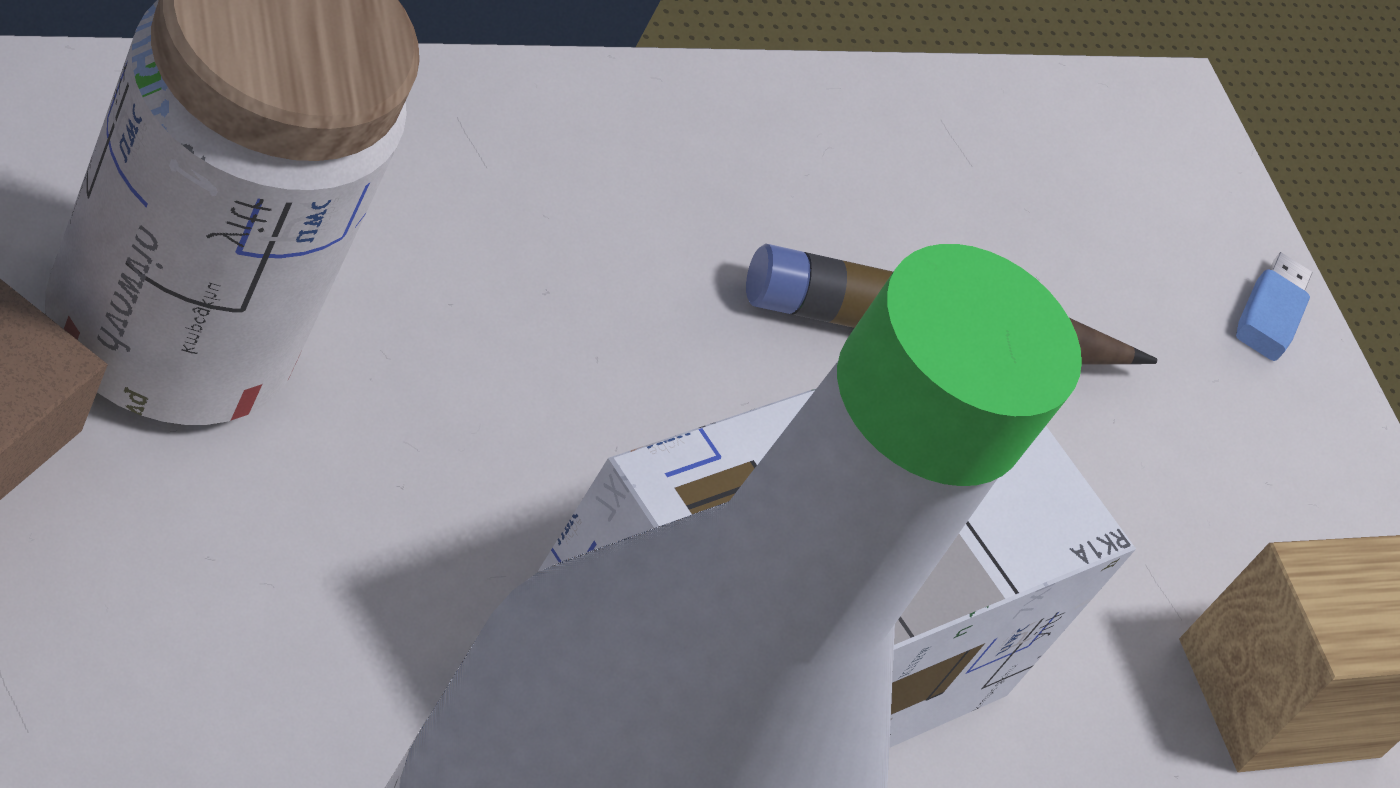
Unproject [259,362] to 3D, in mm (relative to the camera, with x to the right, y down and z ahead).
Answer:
(-106, -8, 710)

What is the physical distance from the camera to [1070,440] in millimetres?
844

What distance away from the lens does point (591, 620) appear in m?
0.466

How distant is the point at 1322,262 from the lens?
6.836 ft

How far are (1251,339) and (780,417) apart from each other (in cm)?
24.2

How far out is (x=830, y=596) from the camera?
43.5cm

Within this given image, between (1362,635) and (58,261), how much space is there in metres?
0.346

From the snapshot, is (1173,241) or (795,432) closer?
(795,432)

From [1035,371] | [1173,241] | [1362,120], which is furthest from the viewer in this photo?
[1362,120]

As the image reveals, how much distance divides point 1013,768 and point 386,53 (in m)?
0.251

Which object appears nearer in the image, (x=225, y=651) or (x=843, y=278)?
(x=225, y=651)

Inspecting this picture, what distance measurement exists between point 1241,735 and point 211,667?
279 mm

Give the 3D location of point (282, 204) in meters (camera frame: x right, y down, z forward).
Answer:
(-0.093, -0.042, 0.659)

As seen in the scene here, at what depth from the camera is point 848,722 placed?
18.06 inches

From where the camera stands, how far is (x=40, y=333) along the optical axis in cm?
69.2

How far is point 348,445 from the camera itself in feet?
2.441

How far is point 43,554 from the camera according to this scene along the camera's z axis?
2.266 feet
